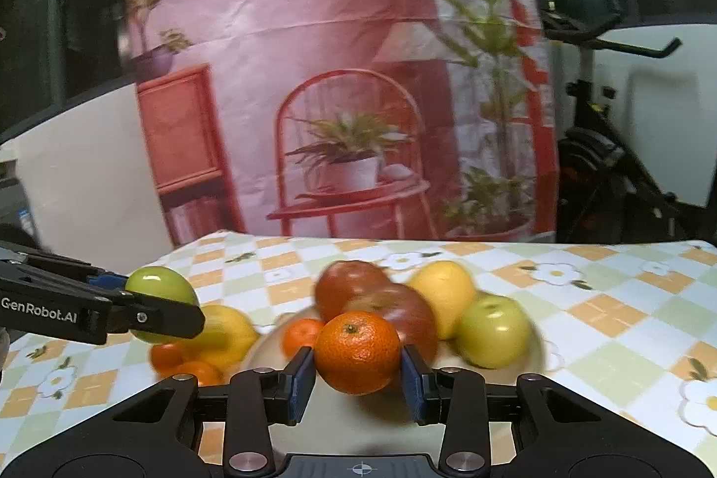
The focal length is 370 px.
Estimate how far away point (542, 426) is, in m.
0.06
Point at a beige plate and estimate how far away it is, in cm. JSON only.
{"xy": [340, 424], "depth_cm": 20.2}
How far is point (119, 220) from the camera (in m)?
1.10
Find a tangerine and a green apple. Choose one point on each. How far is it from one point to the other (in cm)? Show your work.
Tangerine: pixel (356, 348), depth ≈ 12.8 cm
Green apple: pixel (493, 330), depth ≈ 20.4 cm
Offset in the image plane ≈ 8.1 cm
Depth offset = 20.4 - 12.8 = 7.6 cm
Straight-line distance = √(offset in the image plane² + depth offset²) = √(8.1² + 7.6²) = 11.1 cm
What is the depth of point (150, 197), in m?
1.10
